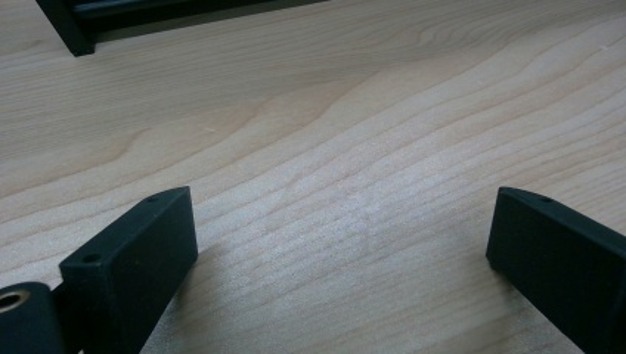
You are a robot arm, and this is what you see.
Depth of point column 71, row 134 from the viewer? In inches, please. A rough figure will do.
The depth is 3in.
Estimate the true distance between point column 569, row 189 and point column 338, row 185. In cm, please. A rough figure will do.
roughly 4cm
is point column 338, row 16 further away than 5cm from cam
yes
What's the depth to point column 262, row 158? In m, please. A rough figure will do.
It's about 0.06m away.
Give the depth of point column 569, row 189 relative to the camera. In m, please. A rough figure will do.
0.06m or so.
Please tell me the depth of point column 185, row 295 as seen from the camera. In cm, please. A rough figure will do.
Looks like 5cm.
